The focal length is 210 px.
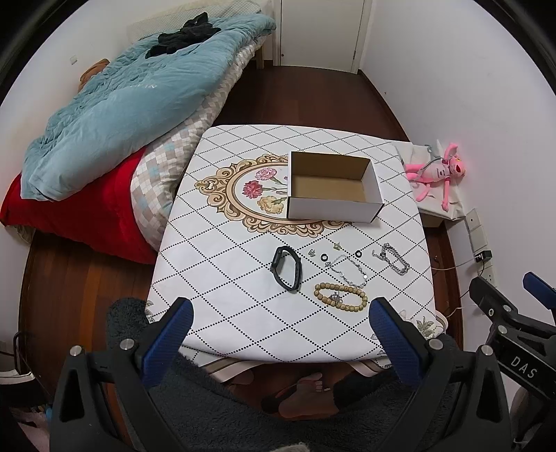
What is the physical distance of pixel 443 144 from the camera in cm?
77.5

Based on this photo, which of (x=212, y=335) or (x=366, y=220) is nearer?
(x=212, y=335)

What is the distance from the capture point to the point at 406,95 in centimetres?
102.5

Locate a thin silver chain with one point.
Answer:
(348, 269)

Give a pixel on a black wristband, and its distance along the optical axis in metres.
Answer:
(287, 268), 0.370 metres

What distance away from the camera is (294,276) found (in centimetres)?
35.8

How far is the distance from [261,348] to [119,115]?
23.91 inches

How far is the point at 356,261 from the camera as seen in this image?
377mm

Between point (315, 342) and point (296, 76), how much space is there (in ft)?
7.035

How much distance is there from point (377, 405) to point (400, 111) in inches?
64.81

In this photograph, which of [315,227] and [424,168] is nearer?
[315,227]

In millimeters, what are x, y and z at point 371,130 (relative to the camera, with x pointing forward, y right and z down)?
(1253, 639, -738)

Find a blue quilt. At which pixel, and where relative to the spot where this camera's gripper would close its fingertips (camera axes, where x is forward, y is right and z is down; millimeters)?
(132, 94), offset (243, -398, -417)

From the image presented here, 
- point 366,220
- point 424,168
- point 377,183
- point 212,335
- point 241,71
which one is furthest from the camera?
point 241,71

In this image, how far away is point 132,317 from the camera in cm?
30.6

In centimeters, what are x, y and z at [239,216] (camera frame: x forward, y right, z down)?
(41.4, -8.0, -4.0)

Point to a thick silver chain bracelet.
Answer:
(393, 259)

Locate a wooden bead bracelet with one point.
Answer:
[341, 296]

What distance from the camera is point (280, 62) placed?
171.7 cm

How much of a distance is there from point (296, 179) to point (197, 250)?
255mm

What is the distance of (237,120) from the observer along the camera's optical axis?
48.80 inches

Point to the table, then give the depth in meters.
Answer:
(243, 285), 0.355 meters

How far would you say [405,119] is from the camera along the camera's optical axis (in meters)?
1.110
